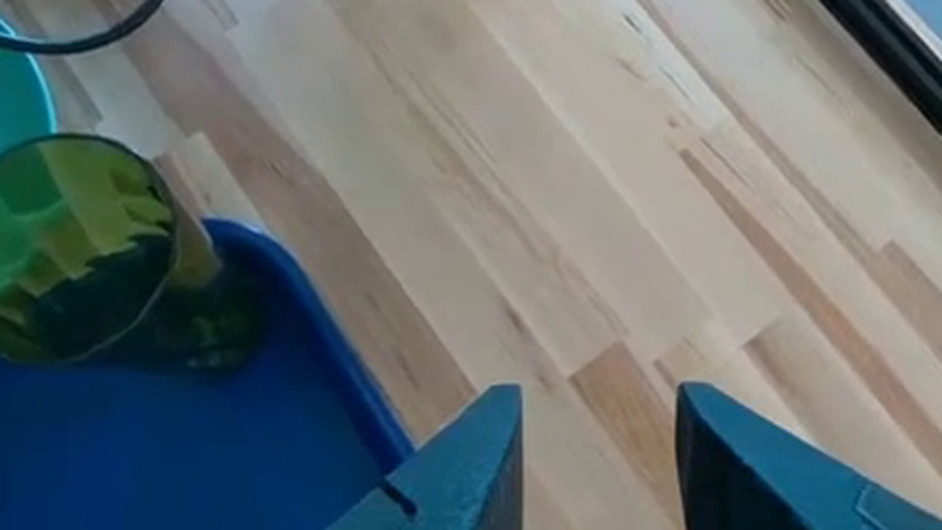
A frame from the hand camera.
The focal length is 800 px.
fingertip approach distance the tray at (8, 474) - 0.27 m
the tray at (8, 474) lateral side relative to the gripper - left
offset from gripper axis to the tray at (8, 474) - 0.29 m to the left; 0.19 m down
